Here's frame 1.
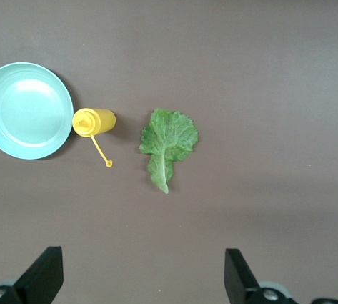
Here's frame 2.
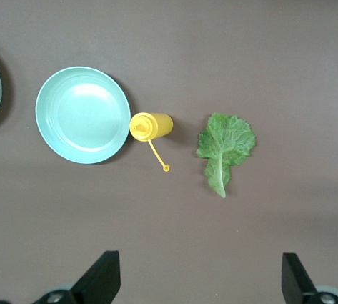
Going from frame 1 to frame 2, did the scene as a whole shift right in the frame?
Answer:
Yes
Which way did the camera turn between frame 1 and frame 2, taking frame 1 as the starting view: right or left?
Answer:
Left
